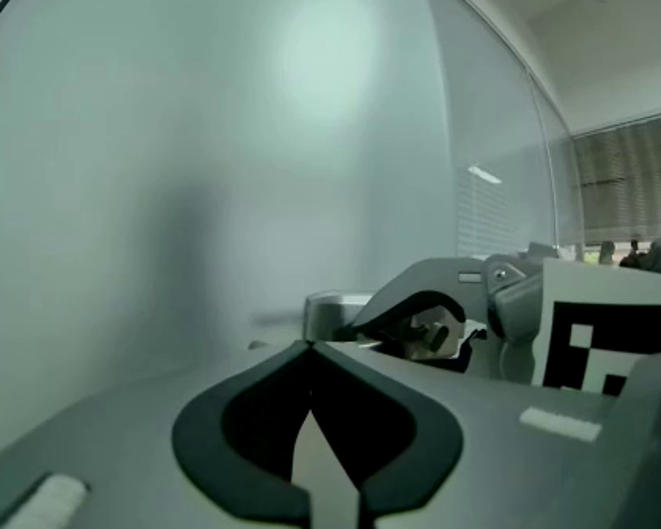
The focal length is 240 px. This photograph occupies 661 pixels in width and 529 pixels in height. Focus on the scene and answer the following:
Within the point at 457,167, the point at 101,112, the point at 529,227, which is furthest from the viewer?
the point at 529,227

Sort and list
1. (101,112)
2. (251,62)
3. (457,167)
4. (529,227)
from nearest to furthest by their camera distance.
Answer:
(101,112)
(251,62)
(457,167)
(529,227)

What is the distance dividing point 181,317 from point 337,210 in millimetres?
278

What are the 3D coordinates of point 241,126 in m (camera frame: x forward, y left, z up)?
(0.290, 0.126, 0.196)

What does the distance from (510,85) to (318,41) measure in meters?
1.028

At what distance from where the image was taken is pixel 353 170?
1.259 ft

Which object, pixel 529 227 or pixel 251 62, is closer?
pixel 251 62

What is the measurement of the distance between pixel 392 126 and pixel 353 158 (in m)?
0.131

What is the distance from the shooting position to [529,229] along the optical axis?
785 mm

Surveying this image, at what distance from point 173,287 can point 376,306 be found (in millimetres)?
252

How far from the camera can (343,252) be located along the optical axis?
1.263 ft

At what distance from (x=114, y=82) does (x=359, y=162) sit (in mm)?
404

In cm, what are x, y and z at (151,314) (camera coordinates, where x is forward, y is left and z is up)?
(26.0, 22.8, -7.1)

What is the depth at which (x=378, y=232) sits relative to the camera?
416 millimetres

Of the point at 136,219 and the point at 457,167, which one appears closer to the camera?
the point at 136,219

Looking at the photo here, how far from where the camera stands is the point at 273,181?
322mm

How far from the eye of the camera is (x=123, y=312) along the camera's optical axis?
9.49 inches

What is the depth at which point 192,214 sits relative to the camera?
0.274m

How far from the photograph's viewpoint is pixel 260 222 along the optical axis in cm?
31.9

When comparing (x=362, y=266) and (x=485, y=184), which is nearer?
(x=362, y=266)

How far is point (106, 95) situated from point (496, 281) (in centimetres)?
45.5

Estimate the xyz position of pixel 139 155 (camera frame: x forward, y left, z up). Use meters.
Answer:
(0.229, 0.245, 0.136)

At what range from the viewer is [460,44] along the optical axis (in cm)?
57.1
